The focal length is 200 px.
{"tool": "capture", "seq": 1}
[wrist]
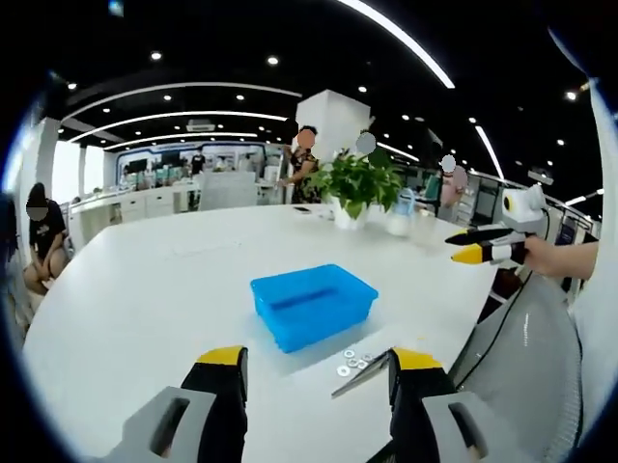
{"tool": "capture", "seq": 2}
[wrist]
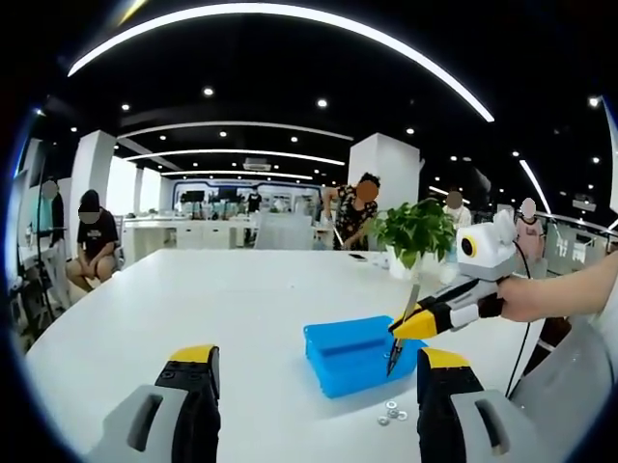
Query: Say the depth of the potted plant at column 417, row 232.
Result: approximately 0.672 m
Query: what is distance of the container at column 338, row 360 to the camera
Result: approximately 0.303 m
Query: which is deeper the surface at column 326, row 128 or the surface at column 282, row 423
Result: the surface at column 326, row 128
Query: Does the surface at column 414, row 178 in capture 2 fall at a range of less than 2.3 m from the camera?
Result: no
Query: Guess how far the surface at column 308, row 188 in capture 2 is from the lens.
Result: approximately 5.044 m
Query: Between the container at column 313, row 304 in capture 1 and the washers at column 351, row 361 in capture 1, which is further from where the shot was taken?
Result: the container
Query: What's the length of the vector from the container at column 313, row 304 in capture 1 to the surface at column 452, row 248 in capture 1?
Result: approximately 0.748 m
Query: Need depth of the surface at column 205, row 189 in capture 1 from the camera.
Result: approximately 1.387 m
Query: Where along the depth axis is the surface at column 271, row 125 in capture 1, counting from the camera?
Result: approximately 4.290 m
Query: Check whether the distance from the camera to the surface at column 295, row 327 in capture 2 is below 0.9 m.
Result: yes
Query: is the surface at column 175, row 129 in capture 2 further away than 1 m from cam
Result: yes
